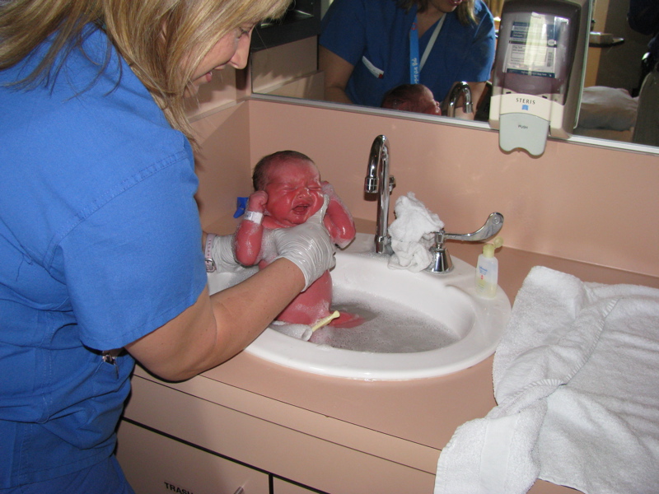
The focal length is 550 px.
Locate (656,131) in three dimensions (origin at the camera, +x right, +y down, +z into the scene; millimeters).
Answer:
(725, -256, 1228)

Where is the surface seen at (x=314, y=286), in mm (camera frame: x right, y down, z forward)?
(-36, 92, 1300)

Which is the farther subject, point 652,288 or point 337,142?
point 337,142

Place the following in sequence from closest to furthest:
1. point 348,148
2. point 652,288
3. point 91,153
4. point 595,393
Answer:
point 91,153, point 595,393, point 652,288, point 348,148

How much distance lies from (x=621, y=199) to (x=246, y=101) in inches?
39.7

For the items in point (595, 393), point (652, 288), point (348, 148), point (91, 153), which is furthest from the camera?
point (348, 148)

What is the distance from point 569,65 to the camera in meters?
1.17

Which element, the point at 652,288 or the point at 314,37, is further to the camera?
the point at 314,37

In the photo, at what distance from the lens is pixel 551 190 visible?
4.34ft

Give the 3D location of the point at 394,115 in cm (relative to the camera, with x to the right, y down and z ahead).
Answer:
(17, -34, 143)

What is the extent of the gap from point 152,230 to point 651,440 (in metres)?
0.79

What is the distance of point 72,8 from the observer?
2.30 ft

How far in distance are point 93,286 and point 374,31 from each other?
3.45 ft

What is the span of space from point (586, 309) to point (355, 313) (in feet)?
1.74

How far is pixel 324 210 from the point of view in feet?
4.46

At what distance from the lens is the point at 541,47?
1177mm

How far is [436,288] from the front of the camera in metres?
1.31

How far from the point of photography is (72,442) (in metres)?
0.89

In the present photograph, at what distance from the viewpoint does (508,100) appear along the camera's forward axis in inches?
49.2

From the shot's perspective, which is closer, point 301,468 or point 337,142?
point 301,468

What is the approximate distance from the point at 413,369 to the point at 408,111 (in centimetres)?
71

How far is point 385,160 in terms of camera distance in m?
1.26

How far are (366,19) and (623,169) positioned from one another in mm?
727
